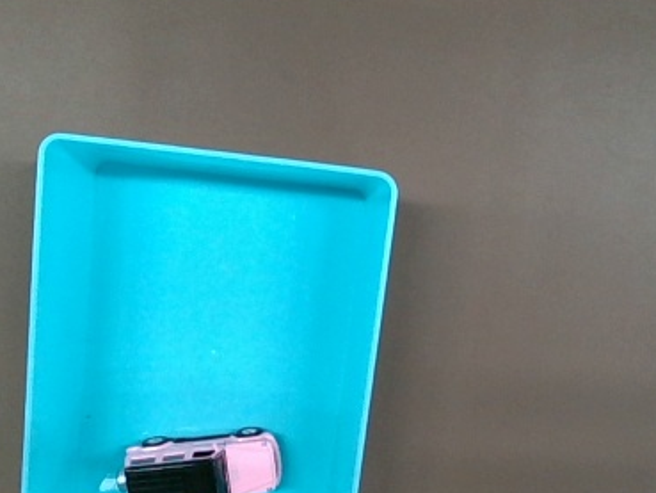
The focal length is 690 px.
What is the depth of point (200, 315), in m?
0.573
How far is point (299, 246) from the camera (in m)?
0.565
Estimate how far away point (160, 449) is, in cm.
56.3
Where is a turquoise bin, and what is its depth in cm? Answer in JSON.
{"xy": [208, 283], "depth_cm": 56.9}
